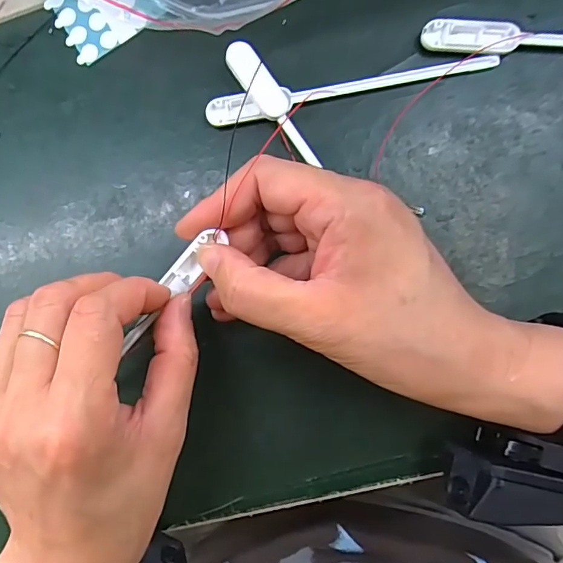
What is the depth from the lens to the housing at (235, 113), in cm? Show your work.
Opposite edges: (205, 115), (499, 58)
Real span parallel to the image plane: about 15.4 cm
Apparent span = sqrt((499 - 205)^2 + (115 - 58)^2) = 299 px
Focal length: about 480 px
Distance from the camera = focal length * real span / apparent span = 480 * 15.4 / 299 = 24.7 cm
